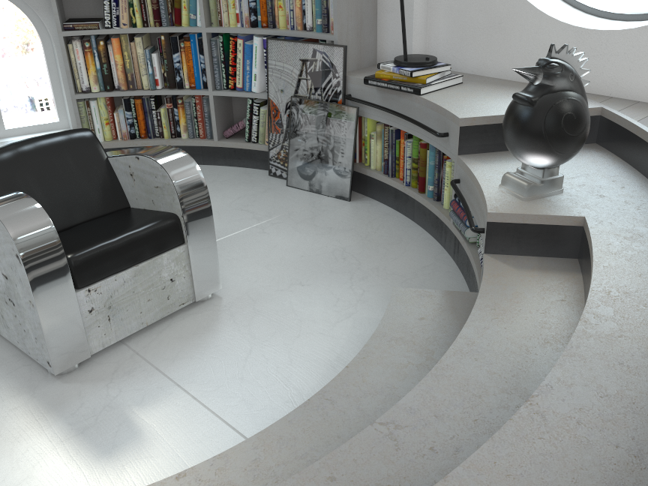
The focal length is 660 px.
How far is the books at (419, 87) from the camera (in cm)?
356.8
